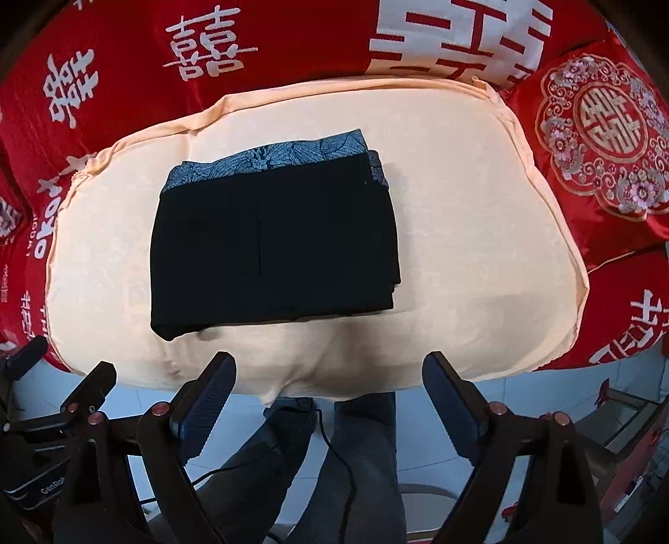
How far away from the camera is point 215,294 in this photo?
0.783 feet

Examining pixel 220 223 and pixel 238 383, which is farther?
pixel 238 383

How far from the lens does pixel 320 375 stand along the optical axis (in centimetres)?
31.3

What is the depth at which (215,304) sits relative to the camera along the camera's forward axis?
238 mm

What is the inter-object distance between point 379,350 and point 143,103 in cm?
60.7

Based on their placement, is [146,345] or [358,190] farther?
[146,345]

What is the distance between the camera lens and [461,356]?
11.56 inches

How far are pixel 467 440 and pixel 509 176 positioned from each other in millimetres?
400

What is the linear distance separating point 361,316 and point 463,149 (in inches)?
11.68

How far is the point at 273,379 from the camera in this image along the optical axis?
1.059 ft

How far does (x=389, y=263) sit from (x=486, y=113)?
37.8 cm

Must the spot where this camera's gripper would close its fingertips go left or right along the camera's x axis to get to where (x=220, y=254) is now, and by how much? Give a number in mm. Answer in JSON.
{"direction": "left", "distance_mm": 109}

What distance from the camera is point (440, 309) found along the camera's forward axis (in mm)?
294

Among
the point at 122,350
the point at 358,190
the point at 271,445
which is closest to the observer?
the point at 358,190

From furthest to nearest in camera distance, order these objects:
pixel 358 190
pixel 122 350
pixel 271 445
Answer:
pixel 271 445 → pixel 122 350 → pixel 358 190

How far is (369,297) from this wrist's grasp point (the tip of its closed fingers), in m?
0.11

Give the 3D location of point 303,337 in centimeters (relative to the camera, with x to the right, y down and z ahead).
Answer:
(-3.1, 6.6, 30.6)

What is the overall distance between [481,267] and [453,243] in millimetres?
49

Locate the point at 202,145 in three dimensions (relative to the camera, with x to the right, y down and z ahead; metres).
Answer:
(-0.228, -0.245, 0.375)

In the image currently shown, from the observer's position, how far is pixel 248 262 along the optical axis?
23.8cm

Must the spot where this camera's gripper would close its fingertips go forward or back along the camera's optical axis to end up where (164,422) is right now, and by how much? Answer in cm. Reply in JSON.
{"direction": "back", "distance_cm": 6.4}

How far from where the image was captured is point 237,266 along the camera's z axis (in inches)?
9.41

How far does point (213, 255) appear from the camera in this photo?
24.2 centimetres

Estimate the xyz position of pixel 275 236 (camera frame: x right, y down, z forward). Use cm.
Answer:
(-5.0, -4.4, 23.9)

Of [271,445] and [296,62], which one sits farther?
[271,445]

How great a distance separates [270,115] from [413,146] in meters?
0.24

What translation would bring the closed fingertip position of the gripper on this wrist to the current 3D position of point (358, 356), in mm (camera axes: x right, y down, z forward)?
(35, 54, 176)
